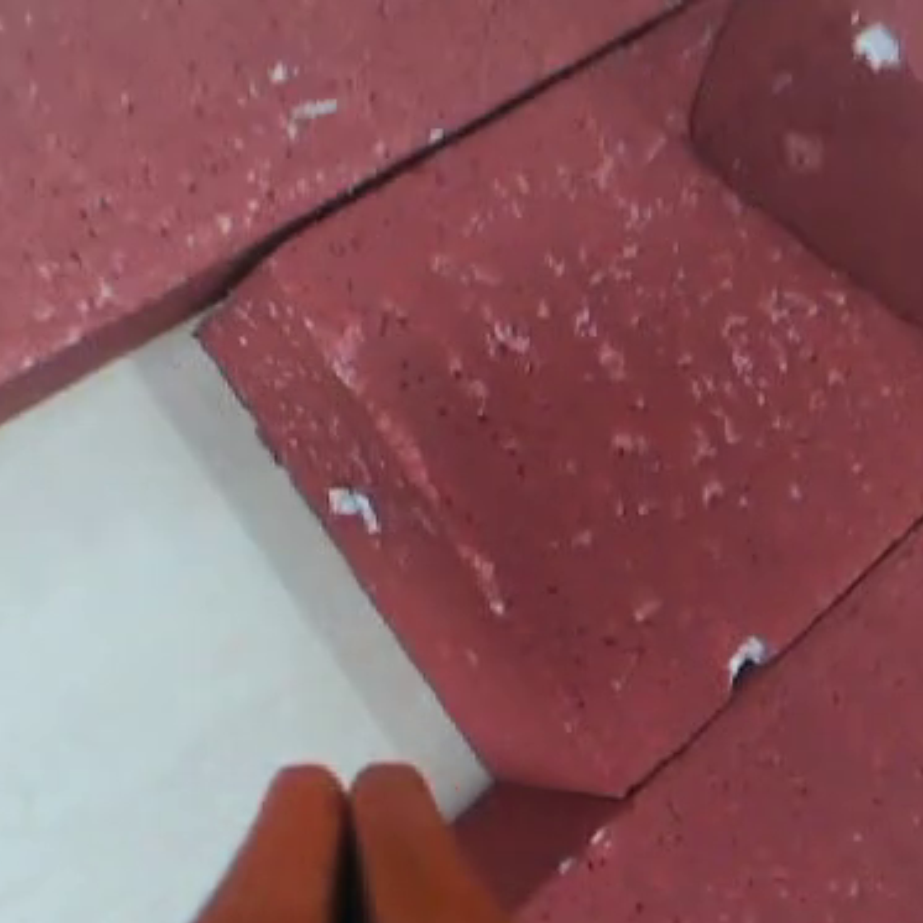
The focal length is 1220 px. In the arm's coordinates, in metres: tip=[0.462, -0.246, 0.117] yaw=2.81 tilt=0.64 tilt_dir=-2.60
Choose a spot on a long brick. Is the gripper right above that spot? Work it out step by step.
Long brick: pixel (850, 914)
Where the gripper would land: (55, 774)
Error right in the picture ≈ 0.141 m
Error up in the picture ≈ -0.028 m
Picture right, in the arm's axes = (cos(yaw), sin(yaw)) = (cos(2.81), sin(2.81)) = (-0.946, 0.326)
Picture up, in the arm's axes = (-sin(yaw), cos(yaw)) = (-0.326, -0.946)
Move = error right × picture right + error up × picture up = 0.141 × (-0.946, 0.326) + (-0.028) × (-0.326, -0.946) = (-0.124, 0.072) m
Goal = tip + move = (0.462, -0.246) + (-0.124, 0.072) = (0.338, -0.174) m
Distance to move = √((-0.124)² + 0.072²) = 0.143 m
Lined up (within 0.02 m)? 0.143 ≥ 0.02, so no
